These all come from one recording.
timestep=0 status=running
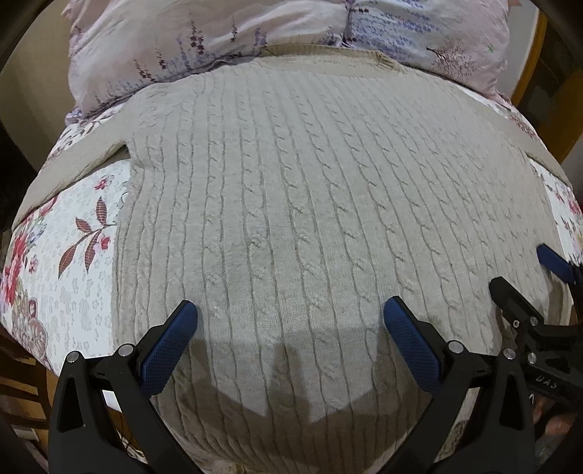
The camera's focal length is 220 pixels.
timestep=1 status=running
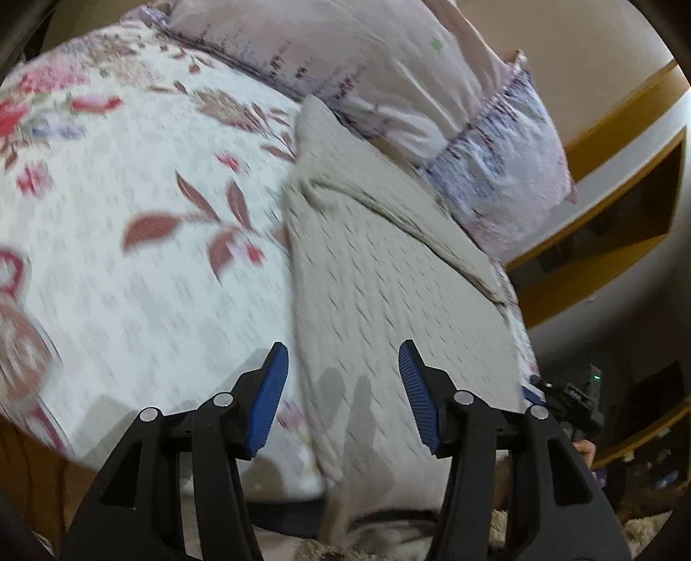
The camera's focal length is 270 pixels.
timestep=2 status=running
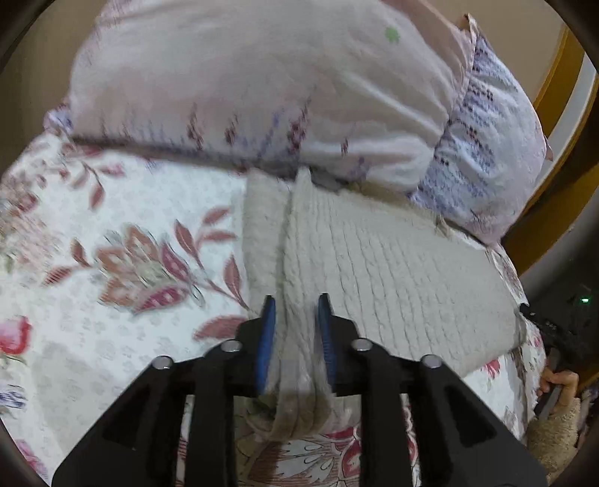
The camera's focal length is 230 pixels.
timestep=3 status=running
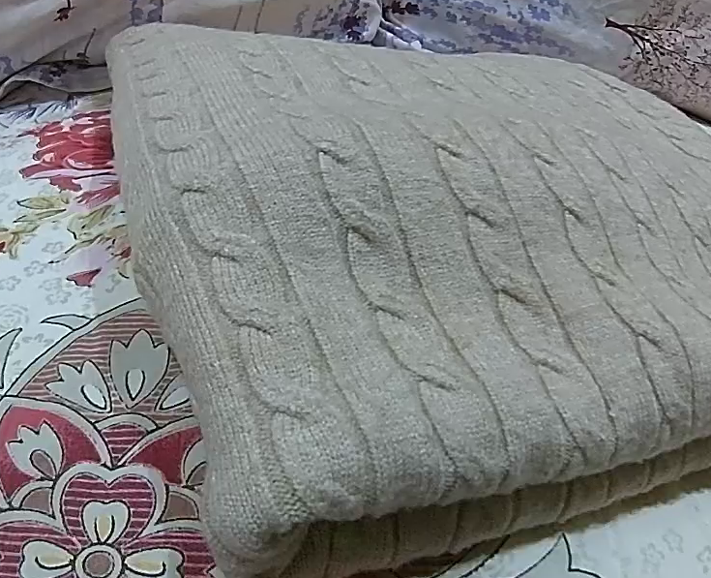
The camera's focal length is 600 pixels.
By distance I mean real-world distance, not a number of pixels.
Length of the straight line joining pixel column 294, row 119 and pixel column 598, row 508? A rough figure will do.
0.12 m

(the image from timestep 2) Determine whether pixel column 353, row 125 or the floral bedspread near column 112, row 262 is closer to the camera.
the floral bedspread near column 112, row 262

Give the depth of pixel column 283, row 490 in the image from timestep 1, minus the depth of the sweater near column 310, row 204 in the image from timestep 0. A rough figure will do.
-0.05 m

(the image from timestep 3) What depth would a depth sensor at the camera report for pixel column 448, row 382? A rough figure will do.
0.10 m

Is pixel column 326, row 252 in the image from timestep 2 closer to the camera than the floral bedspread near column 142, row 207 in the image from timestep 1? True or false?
false

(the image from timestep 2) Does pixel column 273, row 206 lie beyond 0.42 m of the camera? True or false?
false

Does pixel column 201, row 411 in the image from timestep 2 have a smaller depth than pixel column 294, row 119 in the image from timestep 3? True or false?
true

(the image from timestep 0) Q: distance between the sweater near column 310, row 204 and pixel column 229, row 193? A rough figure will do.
0.05 m

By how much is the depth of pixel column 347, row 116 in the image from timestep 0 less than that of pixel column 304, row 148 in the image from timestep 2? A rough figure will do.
0.04 m

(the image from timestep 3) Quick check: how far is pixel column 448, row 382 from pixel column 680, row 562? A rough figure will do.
0.08 m

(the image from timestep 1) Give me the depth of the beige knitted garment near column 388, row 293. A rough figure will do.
0.20 m

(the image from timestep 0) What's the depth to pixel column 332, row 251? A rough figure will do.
0.12 m

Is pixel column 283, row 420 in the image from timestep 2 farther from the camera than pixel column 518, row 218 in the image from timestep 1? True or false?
false

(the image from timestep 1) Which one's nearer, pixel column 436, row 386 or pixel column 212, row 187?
pixel column 436, row 386

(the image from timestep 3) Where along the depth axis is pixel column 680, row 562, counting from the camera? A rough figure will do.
0.12 m

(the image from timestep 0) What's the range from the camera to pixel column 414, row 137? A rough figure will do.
0.17 m

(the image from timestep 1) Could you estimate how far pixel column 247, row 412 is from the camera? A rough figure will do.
0.07 m

